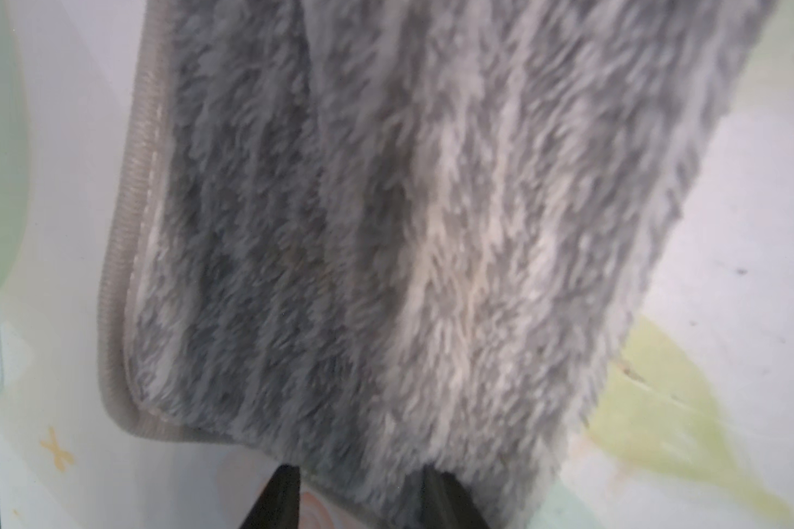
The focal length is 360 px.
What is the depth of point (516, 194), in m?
0.069
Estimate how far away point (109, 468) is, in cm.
15.2
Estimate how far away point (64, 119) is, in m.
0.111
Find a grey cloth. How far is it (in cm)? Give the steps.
Pixel: (429, 111)
Edge pixels: (146, 27), (656, 259)
Apparent span = √((656 - 146)² + (259 - 27)²) = 560 px
Actual span ≈ 12.0 cm
Depth = focal length · actual span / apparent span = 360 · 12.0 / 560 = 7.7 cm
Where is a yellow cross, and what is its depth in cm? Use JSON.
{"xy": [64, 459], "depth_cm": 16.4}
